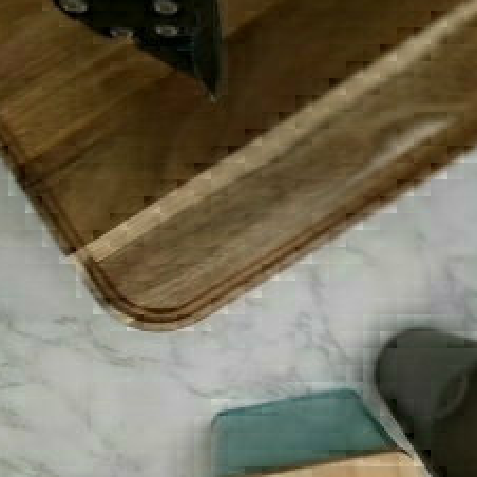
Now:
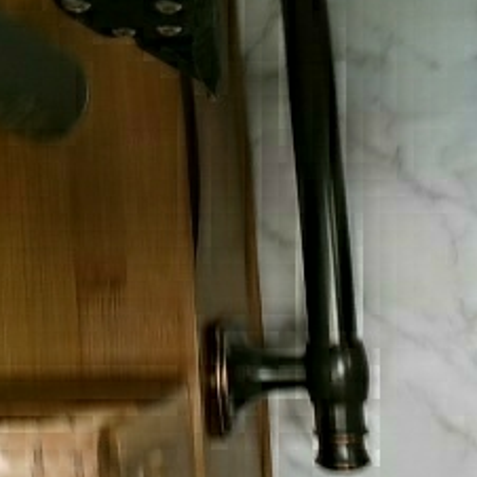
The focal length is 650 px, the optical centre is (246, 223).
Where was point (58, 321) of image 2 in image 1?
out of view
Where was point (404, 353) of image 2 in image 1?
out of view
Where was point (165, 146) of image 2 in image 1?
out of view
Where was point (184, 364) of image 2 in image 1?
out of view
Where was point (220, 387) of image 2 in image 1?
out of view
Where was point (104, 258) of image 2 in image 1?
out of view
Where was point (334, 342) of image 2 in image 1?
out of view
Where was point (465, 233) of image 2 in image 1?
out of view
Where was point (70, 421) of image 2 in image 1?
out of view
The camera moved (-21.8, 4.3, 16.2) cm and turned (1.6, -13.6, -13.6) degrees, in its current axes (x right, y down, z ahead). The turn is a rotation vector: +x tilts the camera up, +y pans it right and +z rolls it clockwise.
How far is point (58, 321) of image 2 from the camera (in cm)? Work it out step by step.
Match in image 1: out of view, so can't triangulate
Depth by eye ≈ 26.3 cm
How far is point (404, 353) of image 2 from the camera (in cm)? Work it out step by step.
Match in image 1: out of view, so can't triangulate
Depth by eye ≈ 35.7 cm
